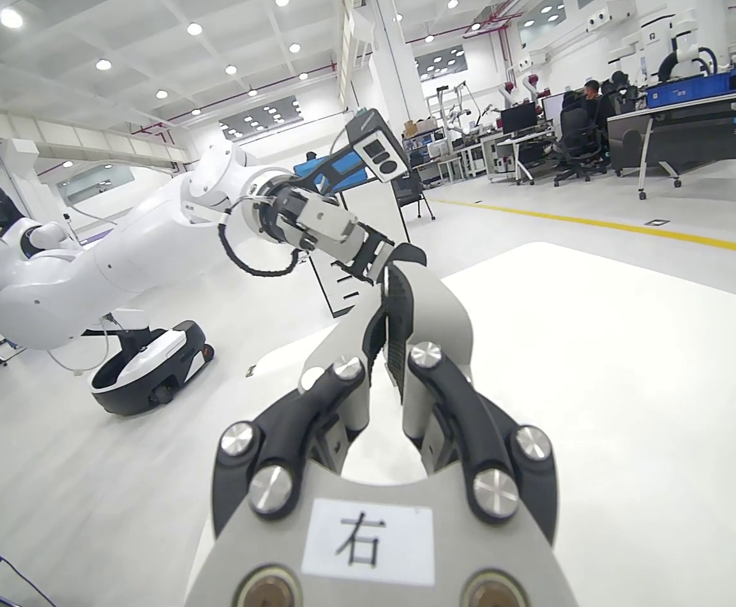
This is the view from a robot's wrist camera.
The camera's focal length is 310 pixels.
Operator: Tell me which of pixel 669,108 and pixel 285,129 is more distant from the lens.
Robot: pixel 285,129
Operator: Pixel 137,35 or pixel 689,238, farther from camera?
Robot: pixel 137,35
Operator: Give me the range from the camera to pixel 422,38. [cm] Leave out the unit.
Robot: 566
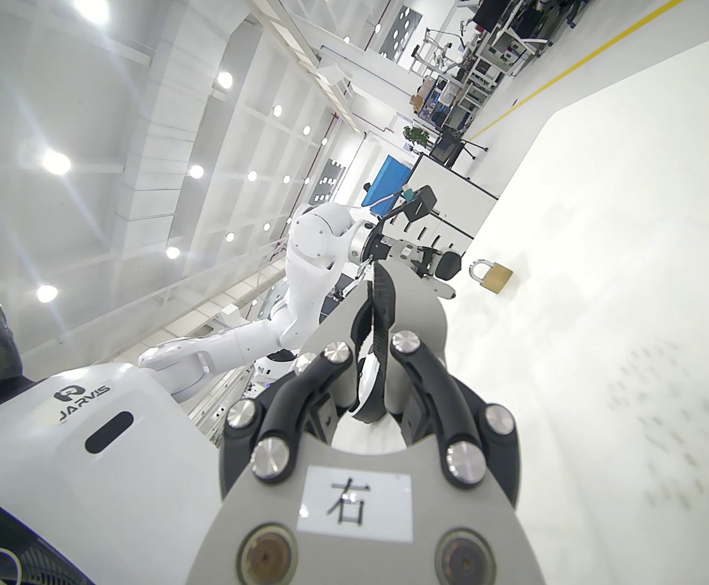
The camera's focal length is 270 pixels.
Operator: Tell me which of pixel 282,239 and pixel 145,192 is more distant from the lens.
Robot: pixel 282,239
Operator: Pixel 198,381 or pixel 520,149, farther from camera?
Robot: pixel 520,149
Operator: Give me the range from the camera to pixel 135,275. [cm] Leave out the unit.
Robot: 430
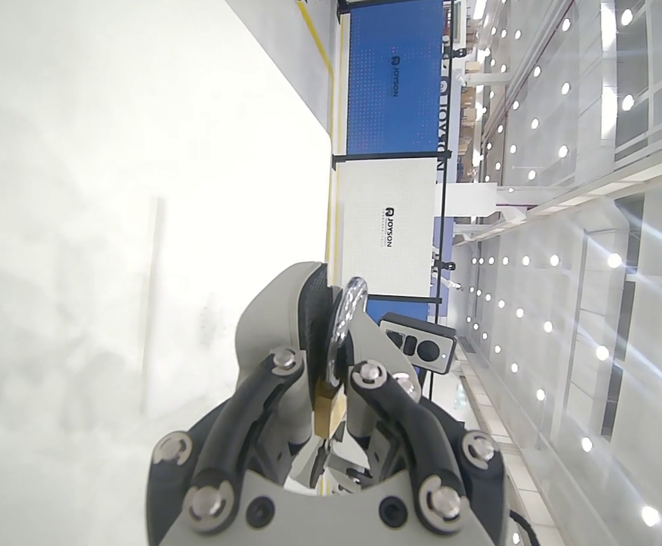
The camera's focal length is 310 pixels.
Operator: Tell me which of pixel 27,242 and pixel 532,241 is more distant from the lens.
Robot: pixel 532,241
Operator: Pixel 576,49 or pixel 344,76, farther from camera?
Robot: pixel 576,49
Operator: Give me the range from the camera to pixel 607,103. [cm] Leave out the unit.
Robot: 422
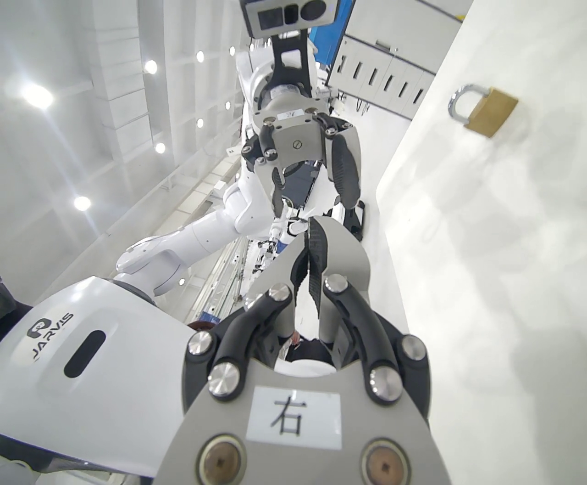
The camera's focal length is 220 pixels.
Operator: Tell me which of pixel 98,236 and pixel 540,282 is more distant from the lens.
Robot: pixel 98,236
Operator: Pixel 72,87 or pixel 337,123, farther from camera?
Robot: pixel 72,87
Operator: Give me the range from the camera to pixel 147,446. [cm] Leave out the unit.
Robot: 27
